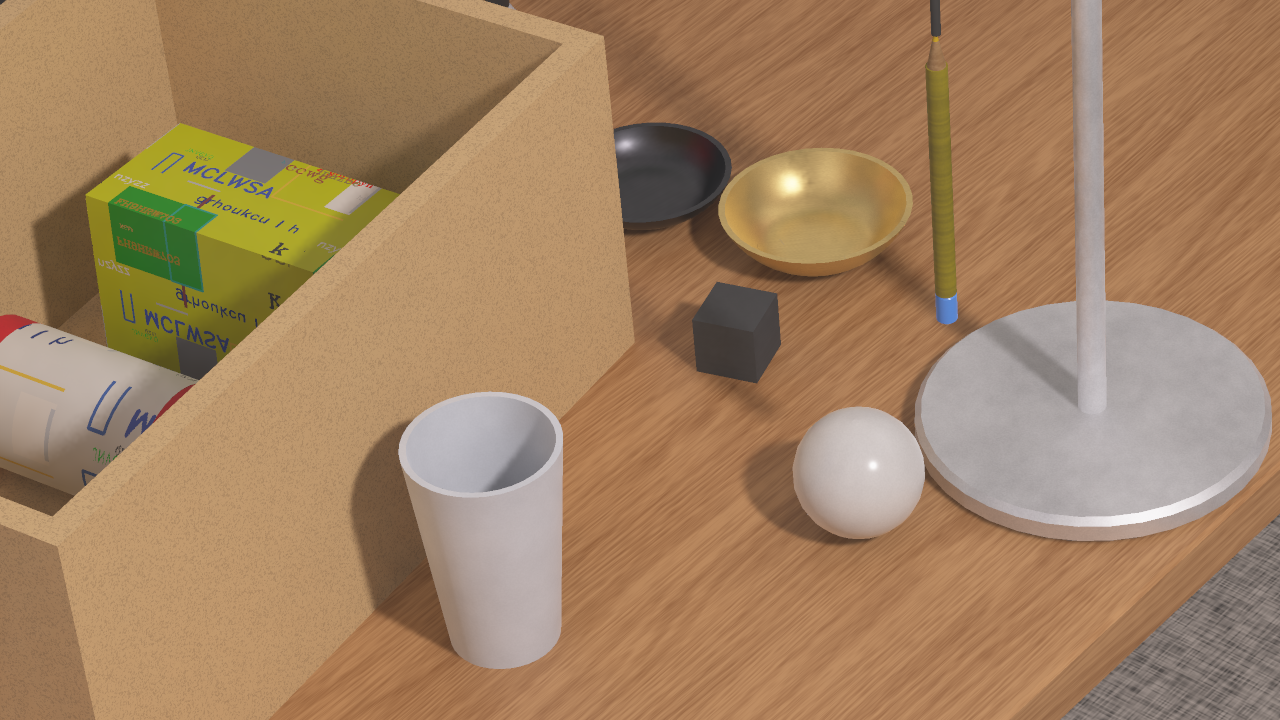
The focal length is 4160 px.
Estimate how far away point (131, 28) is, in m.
1.934
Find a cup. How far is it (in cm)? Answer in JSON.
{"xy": [491, 521], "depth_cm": 168.5}
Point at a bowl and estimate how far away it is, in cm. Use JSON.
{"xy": [815, 210], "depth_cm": 197.6}
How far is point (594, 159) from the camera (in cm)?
183.3
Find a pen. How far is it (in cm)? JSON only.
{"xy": [941, 184], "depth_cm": 165.4}
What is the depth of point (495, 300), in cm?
179.5
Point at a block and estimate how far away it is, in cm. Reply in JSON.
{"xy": [736, 332], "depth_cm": 186.9}
